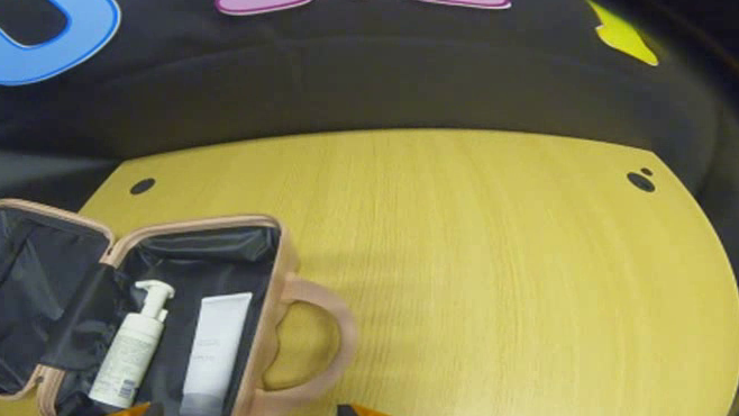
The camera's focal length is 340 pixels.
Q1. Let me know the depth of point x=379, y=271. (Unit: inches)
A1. 14.8 inches

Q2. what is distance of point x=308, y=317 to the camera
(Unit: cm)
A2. 32.9 centimetres

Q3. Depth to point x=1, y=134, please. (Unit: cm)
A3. 32.2 centimetres

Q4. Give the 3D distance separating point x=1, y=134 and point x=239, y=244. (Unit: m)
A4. 0.540 metres

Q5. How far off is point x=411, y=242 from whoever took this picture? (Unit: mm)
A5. 411 millimetres

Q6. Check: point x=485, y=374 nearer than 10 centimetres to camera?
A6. No

